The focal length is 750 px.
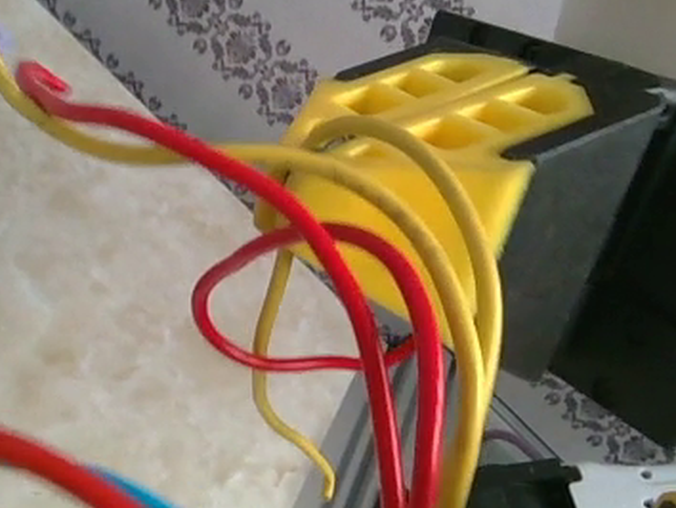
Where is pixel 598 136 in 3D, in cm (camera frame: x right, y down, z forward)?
(4.3, -2.0, 13.0)

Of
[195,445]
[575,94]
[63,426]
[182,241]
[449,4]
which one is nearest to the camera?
[575,94]

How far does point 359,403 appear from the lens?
0.605 m

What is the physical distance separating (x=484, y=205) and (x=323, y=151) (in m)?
0.028

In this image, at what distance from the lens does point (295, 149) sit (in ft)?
0.406

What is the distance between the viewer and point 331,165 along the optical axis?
121 mm

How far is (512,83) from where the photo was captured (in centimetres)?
14.9

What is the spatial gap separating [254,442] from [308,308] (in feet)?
0.526

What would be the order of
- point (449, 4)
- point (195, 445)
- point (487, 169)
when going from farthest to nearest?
point (449, 4), point (195, 445), point (487, 169)

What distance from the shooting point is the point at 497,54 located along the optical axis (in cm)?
16.4

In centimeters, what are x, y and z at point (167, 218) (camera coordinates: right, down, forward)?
(-13.3, -2.7, 57.6)

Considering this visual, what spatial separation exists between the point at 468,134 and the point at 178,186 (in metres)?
0.504

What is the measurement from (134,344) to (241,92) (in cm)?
31.2

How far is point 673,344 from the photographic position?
6.22 inches

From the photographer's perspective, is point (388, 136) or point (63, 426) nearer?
point (388, 136)

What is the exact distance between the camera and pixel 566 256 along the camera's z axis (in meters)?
0.142

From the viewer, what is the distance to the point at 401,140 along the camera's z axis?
0.125m

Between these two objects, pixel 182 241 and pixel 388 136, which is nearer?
pixel 388 136

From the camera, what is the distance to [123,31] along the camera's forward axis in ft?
2.317

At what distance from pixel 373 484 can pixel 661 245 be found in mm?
433

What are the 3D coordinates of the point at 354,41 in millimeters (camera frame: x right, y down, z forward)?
(13, -184, 654)

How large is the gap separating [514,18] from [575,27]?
1.497ft
